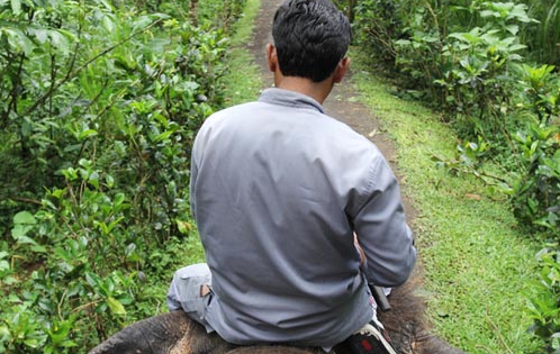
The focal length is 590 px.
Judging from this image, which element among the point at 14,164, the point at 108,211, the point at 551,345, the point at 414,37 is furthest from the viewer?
the point at 414,37

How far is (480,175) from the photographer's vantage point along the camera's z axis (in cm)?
392

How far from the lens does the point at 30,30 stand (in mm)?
2909

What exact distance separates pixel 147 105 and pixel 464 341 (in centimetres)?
205

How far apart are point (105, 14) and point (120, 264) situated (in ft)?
4.77

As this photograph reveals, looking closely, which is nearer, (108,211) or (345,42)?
(345,42)

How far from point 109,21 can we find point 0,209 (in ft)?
5.14

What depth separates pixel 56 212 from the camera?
2689 mm

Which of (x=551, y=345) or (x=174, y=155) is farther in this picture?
(x=174, y=155)

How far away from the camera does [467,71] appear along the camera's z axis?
437 cm

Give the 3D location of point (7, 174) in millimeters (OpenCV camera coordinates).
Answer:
(-1937, -16, 4184)

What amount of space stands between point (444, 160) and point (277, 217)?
2.92 m

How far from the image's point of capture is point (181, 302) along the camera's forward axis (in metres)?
2.08

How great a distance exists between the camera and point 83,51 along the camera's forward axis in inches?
180

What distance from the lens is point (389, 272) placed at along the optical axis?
1.58 meters

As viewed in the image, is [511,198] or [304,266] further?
[511,198]

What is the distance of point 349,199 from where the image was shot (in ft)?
4.93

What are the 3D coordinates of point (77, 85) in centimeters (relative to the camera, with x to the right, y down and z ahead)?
(-157, -70, 453)

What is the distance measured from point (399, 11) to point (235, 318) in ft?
16.6

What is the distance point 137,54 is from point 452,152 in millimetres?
2654

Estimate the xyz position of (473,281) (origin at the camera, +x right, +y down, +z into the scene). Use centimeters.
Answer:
(101, 55, 311)

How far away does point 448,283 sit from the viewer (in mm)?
3125

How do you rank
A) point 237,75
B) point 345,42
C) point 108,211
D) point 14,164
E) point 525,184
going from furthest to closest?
1. point 237,75
2. point 14,164
3. point 525,184
4. point 108,211
5. point 345,42
